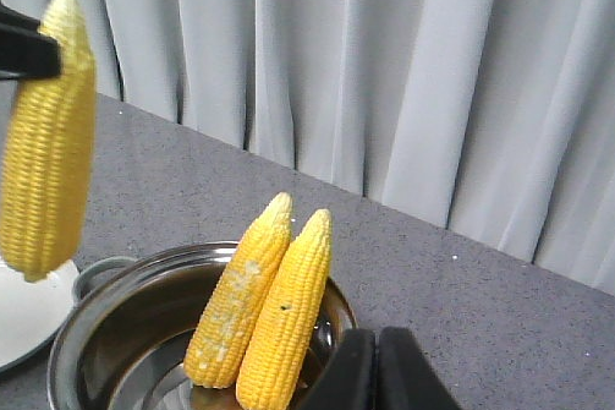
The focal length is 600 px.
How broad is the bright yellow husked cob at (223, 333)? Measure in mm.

44 millimeters.

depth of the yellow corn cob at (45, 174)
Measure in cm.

30.3 centimeters.

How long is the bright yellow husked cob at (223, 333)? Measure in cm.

17.8 centimeters.

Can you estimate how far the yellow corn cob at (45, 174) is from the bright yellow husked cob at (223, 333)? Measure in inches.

9.8 inches.

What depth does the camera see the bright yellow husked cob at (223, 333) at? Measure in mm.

518 millimeters.

